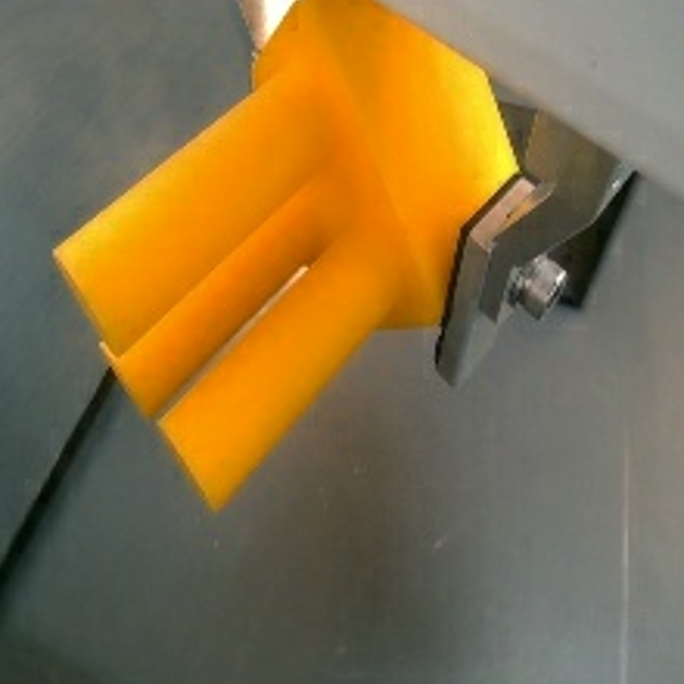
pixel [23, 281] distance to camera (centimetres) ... 22.5
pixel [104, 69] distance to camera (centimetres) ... 27.1
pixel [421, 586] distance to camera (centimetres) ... 20.1
